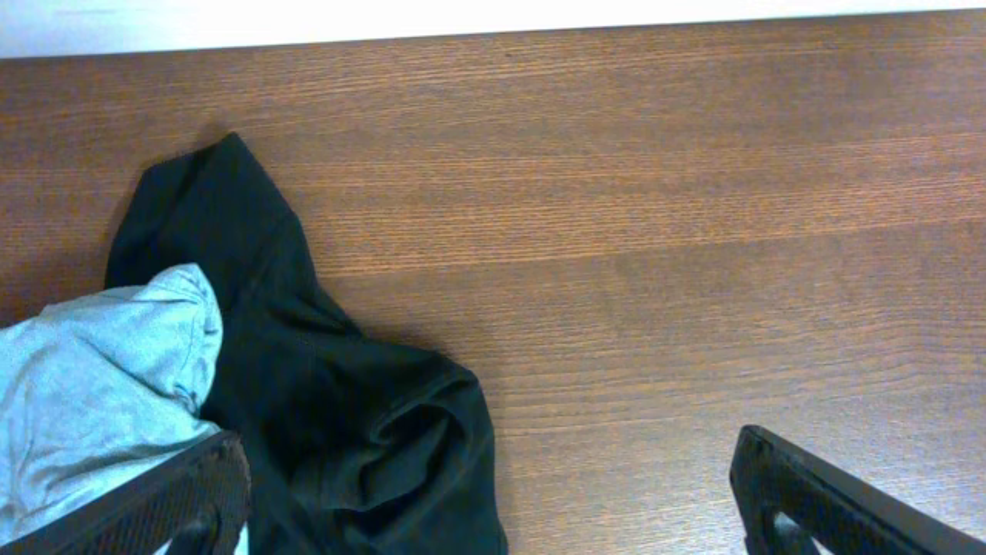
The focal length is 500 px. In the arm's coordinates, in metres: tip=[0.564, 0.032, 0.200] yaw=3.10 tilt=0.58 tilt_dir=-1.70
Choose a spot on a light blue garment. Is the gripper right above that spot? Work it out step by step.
Light blue garment: at (108, 361)
Going straight down, the gripper lands at: (471, 379)
Offset right in the image ≈ -0.178 m
Offset up in the image ≈ 0.008 m
Image right, in the arm's axes = (cos(yaw), sin(yaw)) = (cos(3.10), sin(3.10)) = (-0.999, 0.042)
Image up, in the arm's axes = (-sin(yaw), cos(yaw)) = (-0.042, -0.999)
Move = offset right · image right + offset up · image up = -0.178 · (-0.999, 0.042) + 0.008 · (-0.042, -0.999) = (0.177, -0.015) m
New position = tip + move = (0.564, 0.032) + (0.177, -0.015) = (0.741, 0.017) m
Distance to move = √(0.177² + (-0.015)²) = 0.178 m
Lined up (within 0.02 m)? 0.178 ≥ 0.02, so no
